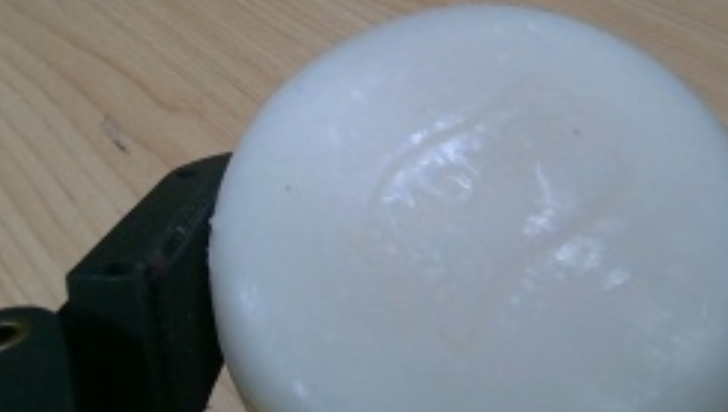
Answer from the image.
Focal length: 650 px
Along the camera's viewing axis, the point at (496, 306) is 0.068 m out.
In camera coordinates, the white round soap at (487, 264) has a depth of 0.069 m.
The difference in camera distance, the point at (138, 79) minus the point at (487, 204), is 0.160 m.
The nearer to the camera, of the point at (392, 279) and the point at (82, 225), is the point at (392, 279).
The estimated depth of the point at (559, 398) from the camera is 0.065 m.
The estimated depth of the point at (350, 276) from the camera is 0.071 m.
